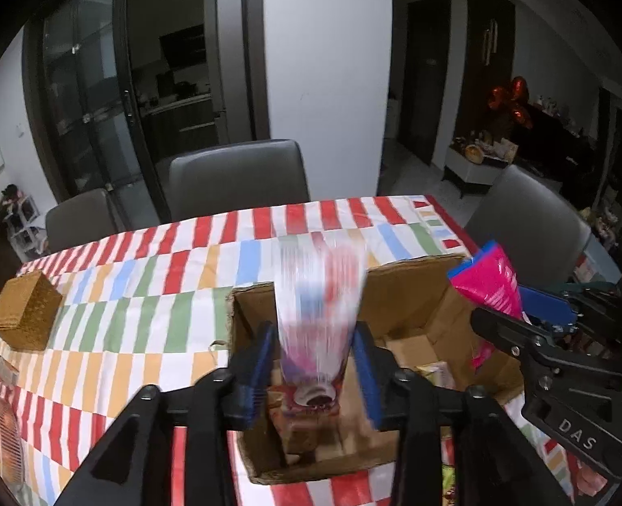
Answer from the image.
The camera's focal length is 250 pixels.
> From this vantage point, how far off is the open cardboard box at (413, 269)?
about 216 mm
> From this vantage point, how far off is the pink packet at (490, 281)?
about 114 mm
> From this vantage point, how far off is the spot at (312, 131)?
about 1164 mm
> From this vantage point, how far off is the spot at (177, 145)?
about 2727 mm
